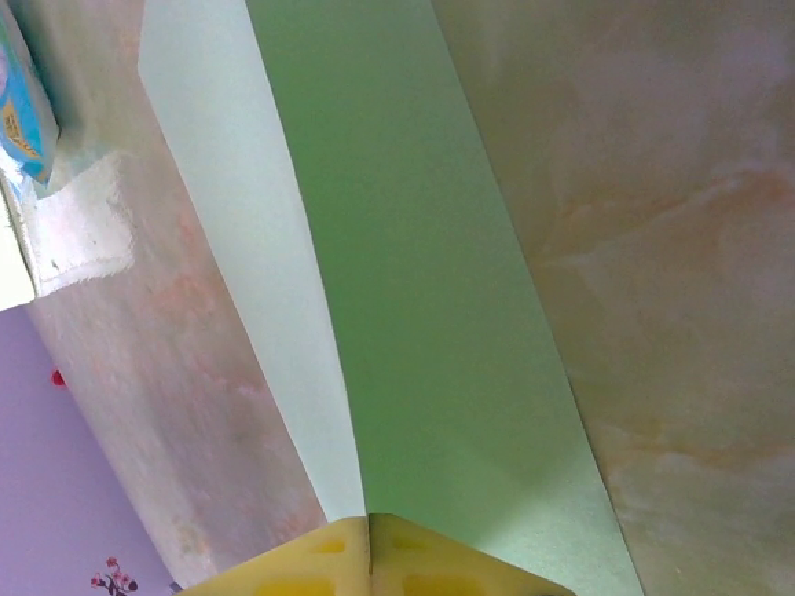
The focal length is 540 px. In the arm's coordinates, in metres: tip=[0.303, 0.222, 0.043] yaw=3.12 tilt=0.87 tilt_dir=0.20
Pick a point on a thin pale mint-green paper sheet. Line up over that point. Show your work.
Thin pale mint-green paper sheet: pixel (475, 450)
Going straight down, the gripper lands at: (473, 457)
Gap right in the image: about 0.000 m
Gap up in the image: about 0.002 m
Image right, in the arm's axes = (cos(yaw), sin(yaw)) = (cos(3.12), sin(3.12)) = (-1.000, 0.022)
Image up, in the arm's axes = (-sin(yaw), cos(yaw)) = (-0.022, -1.000)
Move = gap right * image right + gap up * image up = 0.000 * (-1.000, 0.022) + 0.002 * (-0.022, -1.000) = (0.000, -0.002) m
New position = tip + move = (0.303, 0.222) + (0.000, -0.002) = (0.303, 0.220) m
Length of the move = sqrt(0.000^2 + (-0.002)^2) = 0.002 m
Lined up before the move (within 0.02 m)? 0.002 < 0.02, so yes
